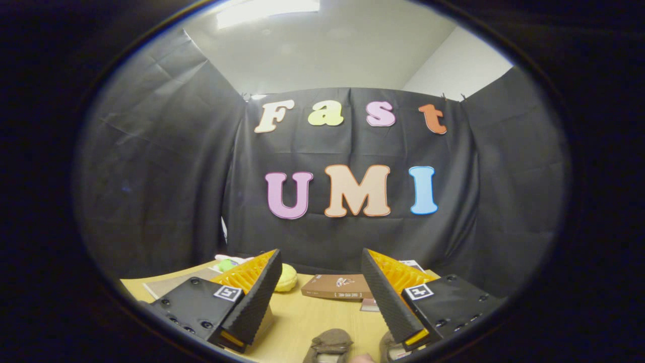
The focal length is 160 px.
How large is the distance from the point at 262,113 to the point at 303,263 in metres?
1.329

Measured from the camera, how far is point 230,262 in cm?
53.8

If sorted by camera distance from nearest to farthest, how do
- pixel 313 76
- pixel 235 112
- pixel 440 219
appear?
pixel 440 219, pixel 235 112, pixel 313 76

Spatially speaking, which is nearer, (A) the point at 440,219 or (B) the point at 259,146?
(A) the point at 440,219

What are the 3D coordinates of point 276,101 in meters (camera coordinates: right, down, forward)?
(-0.429, -0.848, 1.182)

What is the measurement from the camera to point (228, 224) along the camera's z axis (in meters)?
0.976

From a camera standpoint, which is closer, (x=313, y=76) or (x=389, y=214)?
(x=389, y=214)

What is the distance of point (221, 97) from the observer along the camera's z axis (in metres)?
0.881

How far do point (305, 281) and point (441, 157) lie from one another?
1.117 m

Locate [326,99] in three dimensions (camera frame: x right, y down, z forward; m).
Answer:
(-0.004, -0.779, 1.096)

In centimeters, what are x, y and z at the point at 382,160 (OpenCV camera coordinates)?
(33.2, -19.0, 93.2)

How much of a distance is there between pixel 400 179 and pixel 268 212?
83.6 cm

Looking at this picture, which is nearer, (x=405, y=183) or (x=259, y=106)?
(x=405, y=183)

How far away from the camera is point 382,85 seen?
6.259ft

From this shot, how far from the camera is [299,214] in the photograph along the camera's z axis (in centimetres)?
95.1

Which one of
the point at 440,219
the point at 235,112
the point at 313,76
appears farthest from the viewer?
the point at 313,76

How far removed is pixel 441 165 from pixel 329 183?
0.729 metres

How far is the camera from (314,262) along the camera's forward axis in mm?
874

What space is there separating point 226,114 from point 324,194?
1.034 meters

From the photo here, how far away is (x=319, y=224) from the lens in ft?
3.012

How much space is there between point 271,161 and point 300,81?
1.567 meters

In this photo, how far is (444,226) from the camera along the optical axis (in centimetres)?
75.8

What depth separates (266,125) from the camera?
113.0cm
